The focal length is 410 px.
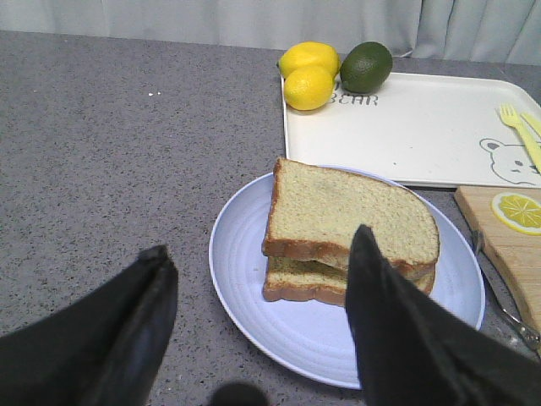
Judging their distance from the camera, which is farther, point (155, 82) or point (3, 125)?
point (155, 82)

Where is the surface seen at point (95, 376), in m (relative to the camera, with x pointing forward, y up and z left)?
(0.072, -0.033, 0.030)

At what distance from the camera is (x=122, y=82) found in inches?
23.23

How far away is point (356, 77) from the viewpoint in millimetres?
587

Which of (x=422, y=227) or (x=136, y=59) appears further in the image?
(x=136, y=59)

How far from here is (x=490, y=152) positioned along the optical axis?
527 millimetres

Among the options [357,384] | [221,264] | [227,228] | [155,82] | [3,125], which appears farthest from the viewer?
[155,82]

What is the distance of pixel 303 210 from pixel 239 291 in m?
0.083

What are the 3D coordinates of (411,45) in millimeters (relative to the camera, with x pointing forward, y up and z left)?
(725, 241, -243)

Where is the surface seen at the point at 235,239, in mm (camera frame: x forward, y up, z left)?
(368, -49, 32)

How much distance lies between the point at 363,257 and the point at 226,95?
50.6 cm

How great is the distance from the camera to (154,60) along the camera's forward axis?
650 millimetres

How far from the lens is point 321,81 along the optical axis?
0.542m

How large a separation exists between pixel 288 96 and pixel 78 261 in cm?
32.5

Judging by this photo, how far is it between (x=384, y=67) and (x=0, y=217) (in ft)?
1.620

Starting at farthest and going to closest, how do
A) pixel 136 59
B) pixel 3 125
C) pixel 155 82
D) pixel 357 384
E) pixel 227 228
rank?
1. pixel 136 59
2. pixel 155 82
3. pixel 3 125
4. pixel 227 228
5. pixel 357 384

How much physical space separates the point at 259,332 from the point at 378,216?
0.136 metres

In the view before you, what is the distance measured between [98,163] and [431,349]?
43.7 centimetres

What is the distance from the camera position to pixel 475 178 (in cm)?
48.6

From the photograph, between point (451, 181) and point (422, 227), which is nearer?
point (422, 227)

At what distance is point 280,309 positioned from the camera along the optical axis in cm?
33.3

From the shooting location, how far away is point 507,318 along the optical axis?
0.346 metres

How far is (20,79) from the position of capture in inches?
22.59
